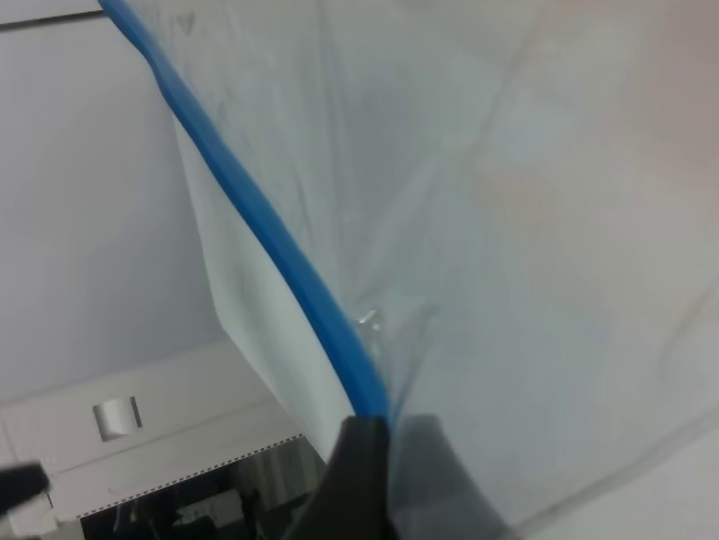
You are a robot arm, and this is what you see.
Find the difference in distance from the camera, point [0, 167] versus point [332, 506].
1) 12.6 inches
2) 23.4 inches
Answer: 2) 23.4 inches
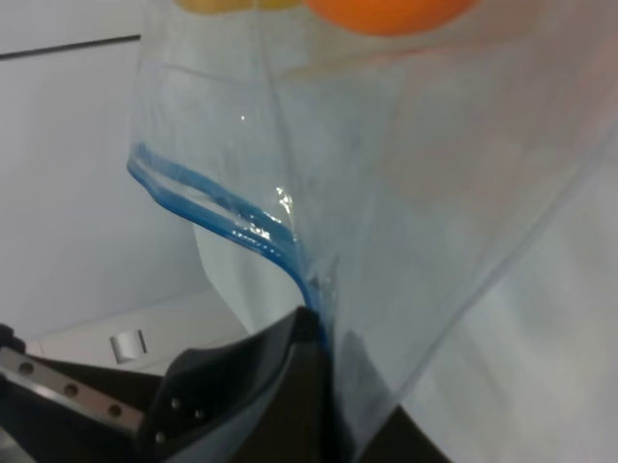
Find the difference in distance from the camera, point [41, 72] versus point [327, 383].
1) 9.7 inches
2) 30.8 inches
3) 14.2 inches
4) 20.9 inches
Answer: 4) 20.9 inches
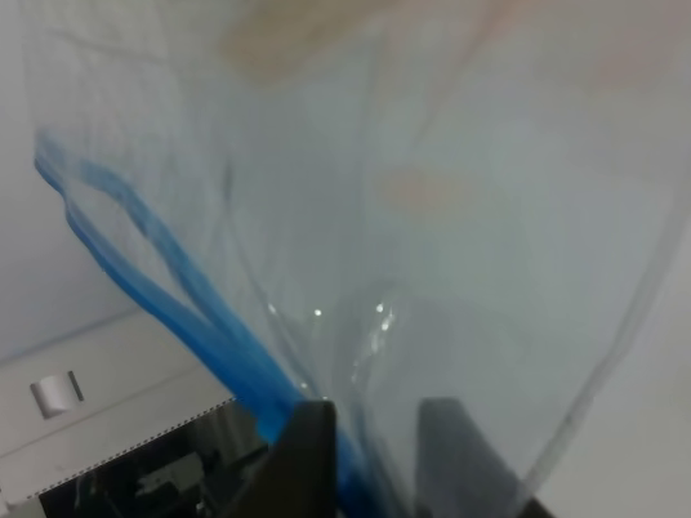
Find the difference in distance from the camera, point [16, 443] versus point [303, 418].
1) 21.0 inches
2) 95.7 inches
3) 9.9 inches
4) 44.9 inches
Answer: 4) 44.9 inches
